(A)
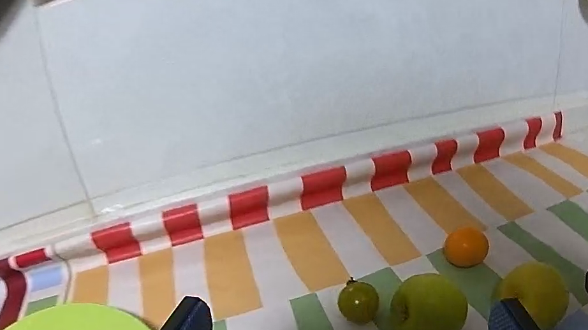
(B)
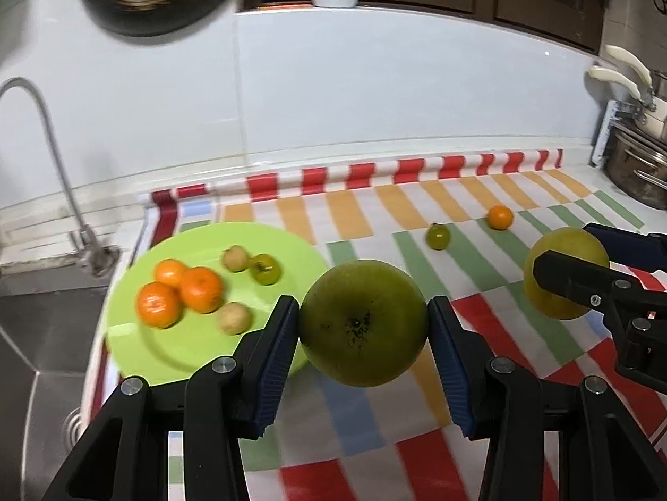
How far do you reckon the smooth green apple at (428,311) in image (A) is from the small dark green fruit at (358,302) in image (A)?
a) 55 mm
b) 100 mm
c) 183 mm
a) 55 mm
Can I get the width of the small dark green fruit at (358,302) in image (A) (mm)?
29 mm
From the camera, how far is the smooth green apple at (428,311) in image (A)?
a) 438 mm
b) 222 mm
b) 222 mm
